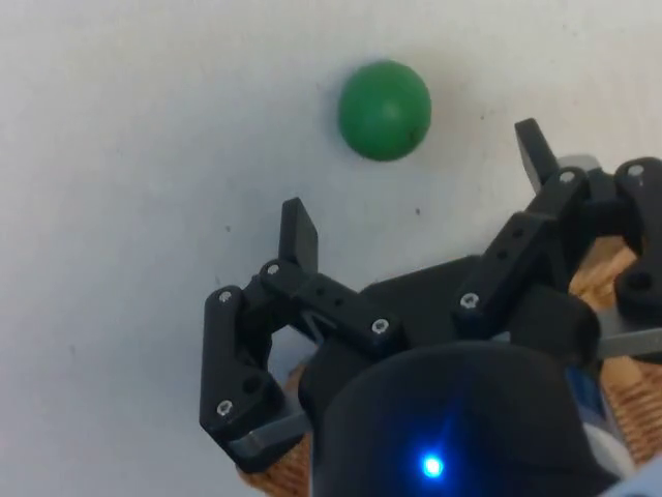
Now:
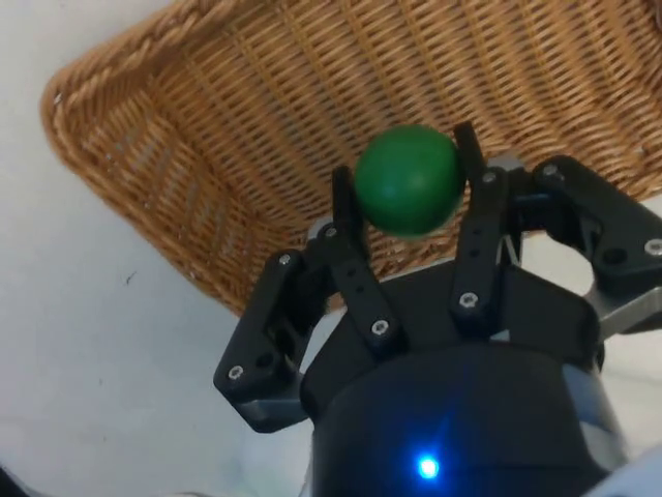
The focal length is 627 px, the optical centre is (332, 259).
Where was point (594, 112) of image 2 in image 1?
[649, 382]
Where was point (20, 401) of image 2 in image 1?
out of view
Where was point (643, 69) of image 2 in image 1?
out of view
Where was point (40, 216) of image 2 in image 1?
[198, 470]
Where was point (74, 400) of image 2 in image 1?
out of view
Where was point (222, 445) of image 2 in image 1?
out of view
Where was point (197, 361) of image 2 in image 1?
out of view
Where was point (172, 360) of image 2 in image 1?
out of view
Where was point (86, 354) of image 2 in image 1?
out of view
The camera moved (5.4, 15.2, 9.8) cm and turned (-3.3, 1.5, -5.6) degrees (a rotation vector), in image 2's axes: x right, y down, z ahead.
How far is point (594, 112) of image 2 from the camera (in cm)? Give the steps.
In image 1: (649, 382)
Lens distortion: small
With the camera's turn undone = (649, 382) rotated by (3.3, -1.5, 5.6) degrees = (614, 372)
Parallax in y = 372 - 112 = 260 px
Pixels from centre = 372 - 259 = 113 px
Depth = (focal length · move down - pixels from centre · move ahead) / parallax = (627 · 15.2 - 113 · 9.8) / 260 = (9530.4 - 1107.4) / 260 = 8423 / 260 = 32.4 cm
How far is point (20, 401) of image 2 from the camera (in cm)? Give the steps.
In image 1: out of view, so can't triangulate
Estimated depth ≈ 54.7 cm
